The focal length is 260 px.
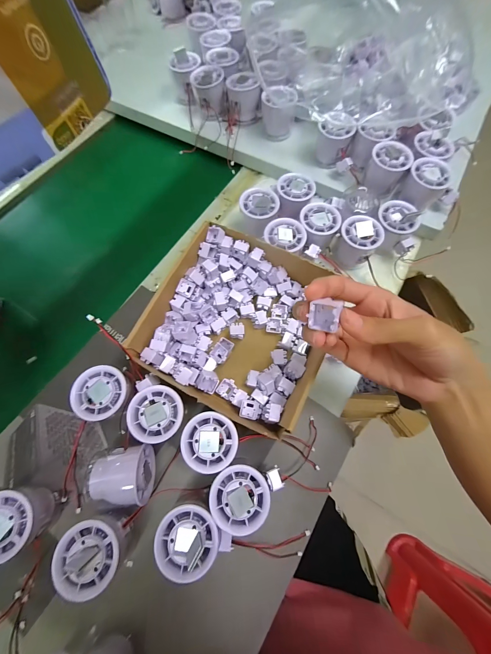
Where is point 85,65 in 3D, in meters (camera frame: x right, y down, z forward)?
(-0.103, -0.169, 0.166)

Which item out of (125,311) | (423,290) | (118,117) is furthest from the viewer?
(423,290)

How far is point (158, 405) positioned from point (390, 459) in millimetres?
1383

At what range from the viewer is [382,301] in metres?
0.203

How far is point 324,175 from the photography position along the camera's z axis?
0.432m

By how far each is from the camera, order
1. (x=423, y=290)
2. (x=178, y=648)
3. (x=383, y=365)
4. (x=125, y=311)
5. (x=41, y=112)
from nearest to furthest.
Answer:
(x=41, y=112) → (x=383, y=365) → (x=178, y=648) → (x=125, y=311) → (x=423, y=290)

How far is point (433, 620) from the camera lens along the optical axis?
0.665 meters

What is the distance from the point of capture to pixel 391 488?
123.8 centimetres

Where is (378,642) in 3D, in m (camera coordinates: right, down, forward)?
(0.145, 0.343, 0.279)

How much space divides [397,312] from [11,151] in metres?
0.273

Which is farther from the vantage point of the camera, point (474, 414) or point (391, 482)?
point (391, 482)

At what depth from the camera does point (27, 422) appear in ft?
1.049

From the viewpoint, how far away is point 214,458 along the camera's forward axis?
0.261 m

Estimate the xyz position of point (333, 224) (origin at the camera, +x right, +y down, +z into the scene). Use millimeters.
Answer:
(125, -146, 364)

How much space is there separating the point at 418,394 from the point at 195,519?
0.235m

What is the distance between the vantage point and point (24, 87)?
0.140 m

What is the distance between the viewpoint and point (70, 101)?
16.3cm

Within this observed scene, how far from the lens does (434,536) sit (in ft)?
3.550

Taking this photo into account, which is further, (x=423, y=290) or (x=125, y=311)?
(x=423, y=290)

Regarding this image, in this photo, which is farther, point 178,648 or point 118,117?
point 118,117

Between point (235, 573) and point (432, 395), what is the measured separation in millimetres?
281

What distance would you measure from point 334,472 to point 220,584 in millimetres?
173

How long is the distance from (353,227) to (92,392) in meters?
0.389
